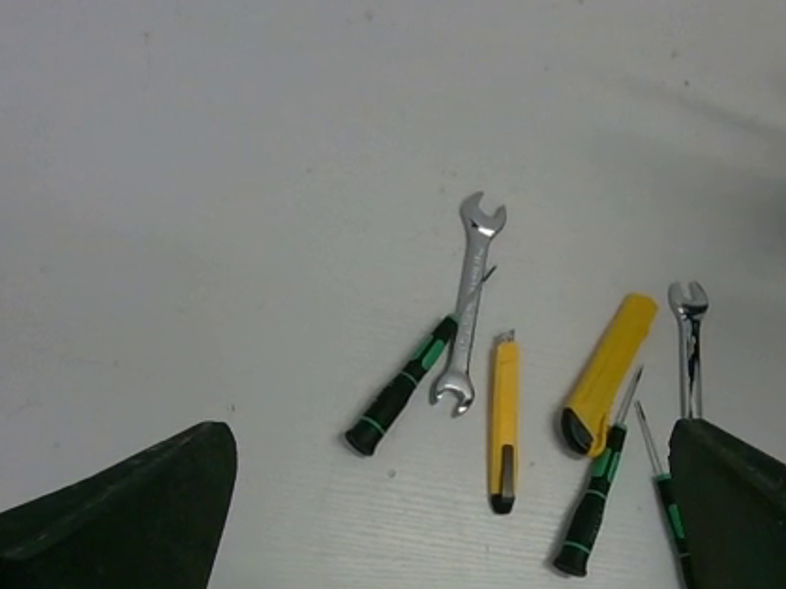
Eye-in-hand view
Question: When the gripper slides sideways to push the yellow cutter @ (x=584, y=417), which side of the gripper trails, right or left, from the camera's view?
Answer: left

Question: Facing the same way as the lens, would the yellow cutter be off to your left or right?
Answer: right

